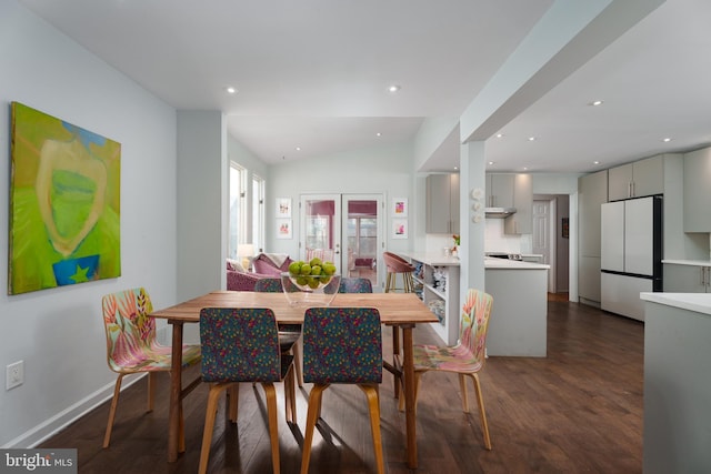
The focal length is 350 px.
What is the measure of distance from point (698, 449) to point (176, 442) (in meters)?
2.28

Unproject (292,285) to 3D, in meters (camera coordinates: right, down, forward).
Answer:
(-0.37, 0.29, 2.10)

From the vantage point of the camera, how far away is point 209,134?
3.41 m

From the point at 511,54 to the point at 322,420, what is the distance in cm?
268

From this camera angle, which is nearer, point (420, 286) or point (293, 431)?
point (293, 431)

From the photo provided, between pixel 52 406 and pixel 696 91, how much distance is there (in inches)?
198

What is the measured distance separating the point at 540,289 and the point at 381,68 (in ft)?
8.35

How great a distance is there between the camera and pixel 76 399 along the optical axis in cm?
226

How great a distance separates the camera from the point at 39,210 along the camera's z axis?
195 cm

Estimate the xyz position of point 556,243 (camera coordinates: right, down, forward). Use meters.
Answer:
(4.26, 0.14, 7.50)

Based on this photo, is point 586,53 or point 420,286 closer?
point 586,53

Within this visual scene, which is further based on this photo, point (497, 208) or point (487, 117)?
point (497, 208)

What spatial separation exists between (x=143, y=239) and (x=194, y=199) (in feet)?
2.07

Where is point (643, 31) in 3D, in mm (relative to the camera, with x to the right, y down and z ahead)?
(1648, -1175, 2020)

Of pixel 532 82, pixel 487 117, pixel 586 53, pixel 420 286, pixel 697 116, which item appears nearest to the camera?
pixel 586 53

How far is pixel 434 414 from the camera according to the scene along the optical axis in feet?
7.63

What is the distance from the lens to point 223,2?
71.9 inches

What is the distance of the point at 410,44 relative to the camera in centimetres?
222

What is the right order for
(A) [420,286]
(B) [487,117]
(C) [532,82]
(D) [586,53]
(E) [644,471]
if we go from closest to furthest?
1. (E) [644,471]
2. (D) [586,53]
3. (C) [532,82]
4. (B) [487,117]
5. (A) [420,286]

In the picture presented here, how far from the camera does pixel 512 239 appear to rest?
6.44 metres

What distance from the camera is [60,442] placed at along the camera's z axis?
6.56 ft

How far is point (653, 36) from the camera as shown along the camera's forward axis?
206cm

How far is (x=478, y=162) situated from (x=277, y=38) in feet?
7.37
